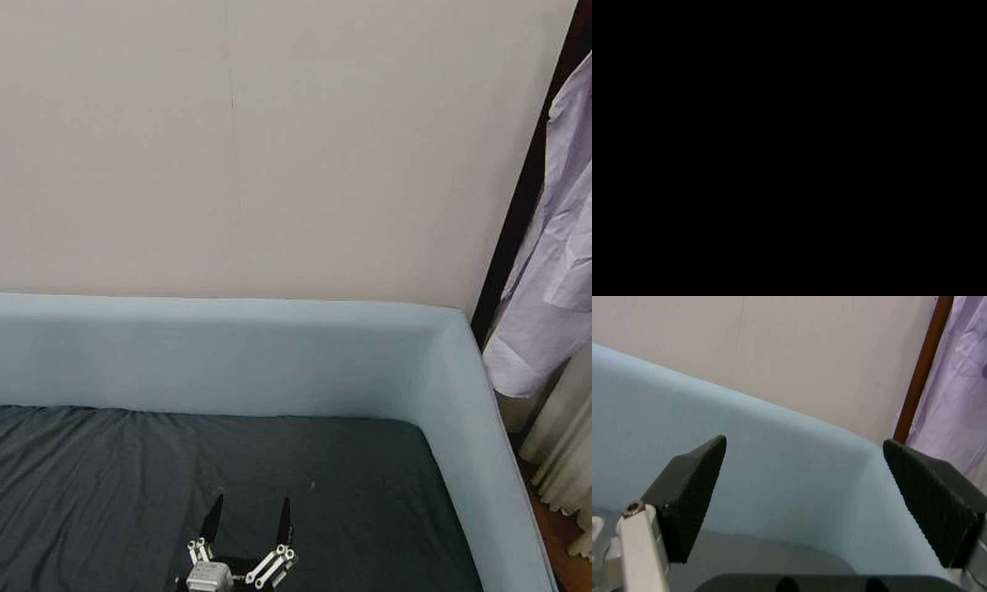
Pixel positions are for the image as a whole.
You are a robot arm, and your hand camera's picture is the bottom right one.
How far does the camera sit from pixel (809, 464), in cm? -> It's 39.7 centimeters away.
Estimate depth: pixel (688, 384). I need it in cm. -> Its depth is about 35.2 centimeters.
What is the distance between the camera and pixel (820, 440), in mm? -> I'd say 399 millimeters.
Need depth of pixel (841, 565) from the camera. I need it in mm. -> Pixel (841, 565) sits about 450 millimeters away.
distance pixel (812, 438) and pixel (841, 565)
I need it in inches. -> Estimated: 9.2 inches.
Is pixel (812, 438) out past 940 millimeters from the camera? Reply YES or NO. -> NO
